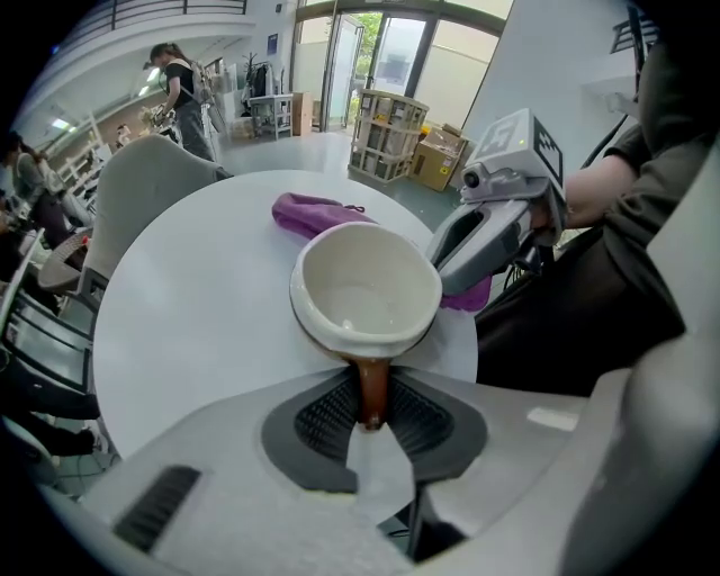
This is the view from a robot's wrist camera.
(1) Estimate depth: the purple cloth at x=315, y=212. Give it in millimetres.
Solution: 172 mm
(2) What distance separates the spot at x=264, y=363 from the camera? Give it in millimetres.
Solution: 120 mm
(3) Tell me the distance from the camera to the spot at x=306, y=153. Give it in millimetres.
Solution: 1982 mm
(4) How far away from the viewer does the spot at x=240, y=297 sit? Give it in millimetres.
Solution: 141 mm
(5) Pick the nearer of the spot at x=360, y=136 and the spot at x=280, y=251.
Solution: the spot at x=280, y=251
(6) the spot at x=231, y=308 vs the spot at x=303, y=153, which is further away
Solution: the spot at x=303, y=153
(7) Any idea how far the purple cloth at x=315, y=212 is from the spot at x=306, y=153? Give it in millimetres.
Solution: 2631 mm
